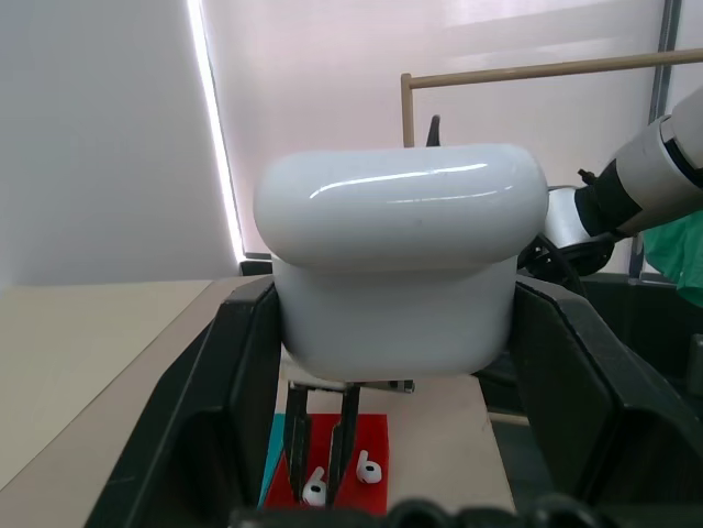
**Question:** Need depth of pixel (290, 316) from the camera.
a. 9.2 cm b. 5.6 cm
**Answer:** a

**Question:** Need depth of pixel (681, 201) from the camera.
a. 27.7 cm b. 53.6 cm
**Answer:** a

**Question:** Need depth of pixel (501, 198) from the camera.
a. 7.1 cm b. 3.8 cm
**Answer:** a

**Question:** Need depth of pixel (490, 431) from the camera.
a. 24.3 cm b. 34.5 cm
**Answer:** b

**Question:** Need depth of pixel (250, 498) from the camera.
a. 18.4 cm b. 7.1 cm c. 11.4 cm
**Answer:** b

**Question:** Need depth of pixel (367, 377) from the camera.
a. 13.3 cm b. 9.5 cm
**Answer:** b

